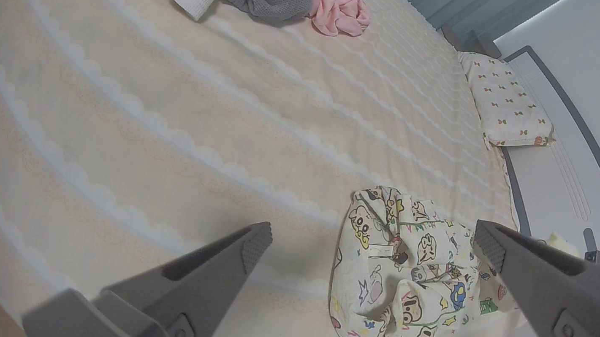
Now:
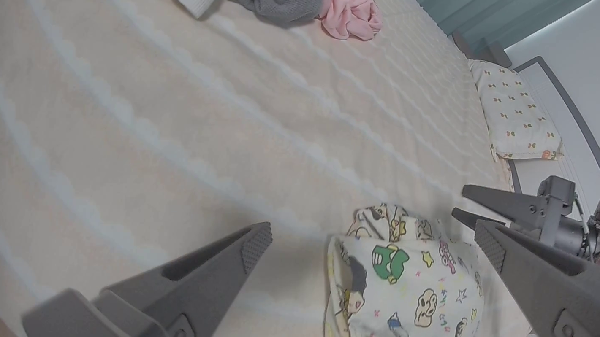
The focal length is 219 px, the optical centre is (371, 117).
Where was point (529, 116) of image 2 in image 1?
[520, 104]
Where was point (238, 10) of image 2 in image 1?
[233, 12]
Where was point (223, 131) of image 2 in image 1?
[226, 122]
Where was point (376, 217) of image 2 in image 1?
[372, 197]
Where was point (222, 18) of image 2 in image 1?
[219, 19]
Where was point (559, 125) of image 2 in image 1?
[550, 112]
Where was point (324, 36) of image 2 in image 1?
[314, 33]
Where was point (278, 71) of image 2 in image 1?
[274, 66]
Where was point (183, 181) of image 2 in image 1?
[192, 167]
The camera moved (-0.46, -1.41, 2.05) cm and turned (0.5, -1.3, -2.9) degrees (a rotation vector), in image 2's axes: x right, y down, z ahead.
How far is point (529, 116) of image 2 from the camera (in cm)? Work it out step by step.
Same point in image 1: (520, 104)
Lens distortion: too large to triangulate
Estimated depth: about 96.4 cm
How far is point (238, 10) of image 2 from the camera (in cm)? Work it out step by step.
Same point in image 1: (233, 12)
Lens distortion: too large to triangulate
Estimated depth: about 24.1 cm
